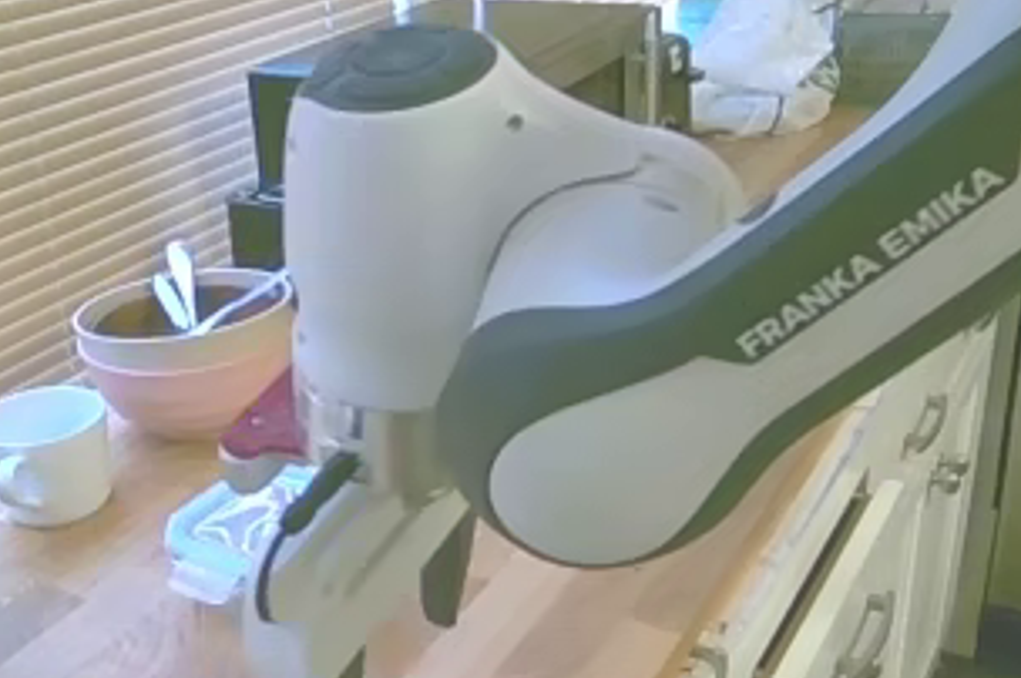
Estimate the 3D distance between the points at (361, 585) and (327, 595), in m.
0.032
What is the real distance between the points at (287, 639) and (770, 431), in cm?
23.4
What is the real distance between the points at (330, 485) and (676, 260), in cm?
17.5
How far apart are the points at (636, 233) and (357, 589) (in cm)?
20.9
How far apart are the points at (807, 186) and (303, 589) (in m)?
0.257
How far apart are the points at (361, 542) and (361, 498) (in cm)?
1.8
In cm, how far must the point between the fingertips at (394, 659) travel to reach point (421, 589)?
4.3
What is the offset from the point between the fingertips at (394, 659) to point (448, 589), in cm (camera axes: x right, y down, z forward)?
2.9, -3.6, 0.8
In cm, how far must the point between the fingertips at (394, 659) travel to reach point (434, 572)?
5.0
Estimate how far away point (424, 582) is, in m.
0.715
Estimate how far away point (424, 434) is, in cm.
53.1
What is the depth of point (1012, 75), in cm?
33.6
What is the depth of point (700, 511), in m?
0.416
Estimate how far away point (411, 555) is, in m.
0.609
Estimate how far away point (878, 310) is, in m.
0.372
